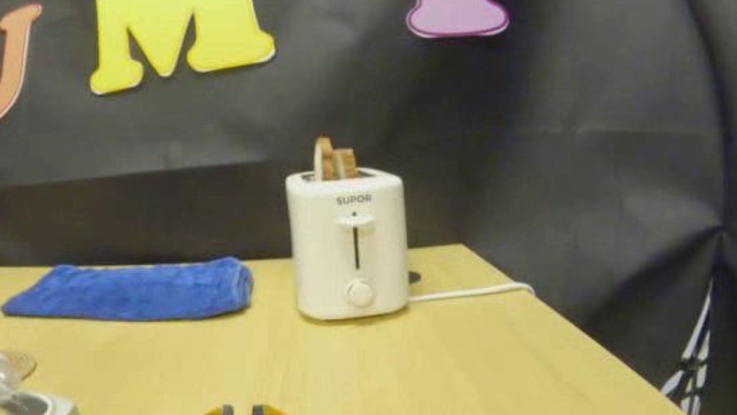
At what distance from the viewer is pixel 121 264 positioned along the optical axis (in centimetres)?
67.4

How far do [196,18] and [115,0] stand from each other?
0.629 ft

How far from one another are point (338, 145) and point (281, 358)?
1.262 ft

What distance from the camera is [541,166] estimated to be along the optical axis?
0.643 meters

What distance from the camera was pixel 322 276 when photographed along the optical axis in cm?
44.6

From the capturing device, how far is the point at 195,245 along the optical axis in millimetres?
676

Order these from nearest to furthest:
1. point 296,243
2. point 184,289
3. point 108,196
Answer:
1. point 296,243
2. point 184,289
3. point 108,196

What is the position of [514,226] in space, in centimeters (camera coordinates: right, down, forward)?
(24.0, 3.2, 67.3)

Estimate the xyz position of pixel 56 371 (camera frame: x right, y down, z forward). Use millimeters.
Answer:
(-289, 183, 305)

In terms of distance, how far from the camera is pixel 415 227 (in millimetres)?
708

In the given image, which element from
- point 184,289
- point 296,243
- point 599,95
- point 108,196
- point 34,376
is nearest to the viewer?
point 34,376

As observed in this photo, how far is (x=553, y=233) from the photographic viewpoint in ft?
2.144

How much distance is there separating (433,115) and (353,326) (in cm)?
37.5

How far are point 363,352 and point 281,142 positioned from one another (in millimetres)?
394

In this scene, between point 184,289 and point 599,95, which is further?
point 599,95

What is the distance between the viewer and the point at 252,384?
0.323 metres

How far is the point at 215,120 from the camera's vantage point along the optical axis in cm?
64.4

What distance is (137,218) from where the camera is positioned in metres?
0.661

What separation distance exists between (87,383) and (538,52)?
0.753m

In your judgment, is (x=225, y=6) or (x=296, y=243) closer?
(x=296, y=243)

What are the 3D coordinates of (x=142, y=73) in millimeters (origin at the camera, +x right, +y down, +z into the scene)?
(-374, -271, 637)

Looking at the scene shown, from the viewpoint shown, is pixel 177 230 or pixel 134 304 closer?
pixel 134 304

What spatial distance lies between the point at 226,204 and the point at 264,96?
206mm
